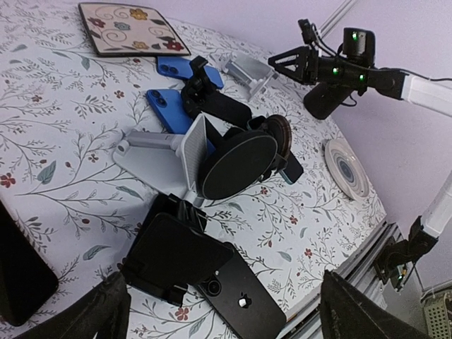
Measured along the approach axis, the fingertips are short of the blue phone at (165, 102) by 0.302 metres.
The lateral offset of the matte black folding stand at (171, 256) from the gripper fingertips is 0.043 metres to the left.
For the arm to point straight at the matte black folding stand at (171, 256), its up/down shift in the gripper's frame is 0.060 metres down.
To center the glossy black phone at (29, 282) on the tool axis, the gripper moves 0.177 metres to the left and 0.073 metres down.
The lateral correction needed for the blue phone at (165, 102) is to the left.
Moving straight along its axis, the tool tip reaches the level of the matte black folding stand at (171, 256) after 0.074 metres.
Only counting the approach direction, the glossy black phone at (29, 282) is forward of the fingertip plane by 0.028 metres.
